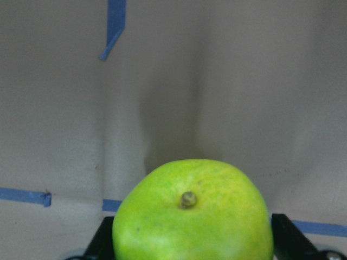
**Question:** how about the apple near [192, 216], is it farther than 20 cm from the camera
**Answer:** No

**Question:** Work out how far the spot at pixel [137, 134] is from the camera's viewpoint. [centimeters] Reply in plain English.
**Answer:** 15.8 cm from the camera.

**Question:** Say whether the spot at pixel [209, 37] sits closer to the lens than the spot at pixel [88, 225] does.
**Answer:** Yes

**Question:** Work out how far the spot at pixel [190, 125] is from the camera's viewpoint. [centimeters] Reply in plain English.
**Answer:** Approximately 15.5 cm.

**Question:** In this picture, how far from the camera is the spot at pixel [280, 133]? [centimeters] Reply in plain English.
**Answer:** 15.5 cm or so.

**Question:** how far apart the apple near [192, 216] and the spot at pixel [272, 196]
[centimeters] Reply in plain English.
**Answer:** About 7.5 cm, straight-line.

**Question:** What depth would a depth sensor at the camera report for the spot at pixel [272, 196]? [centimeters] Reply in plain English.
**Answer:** I'd say 16.9 cm.

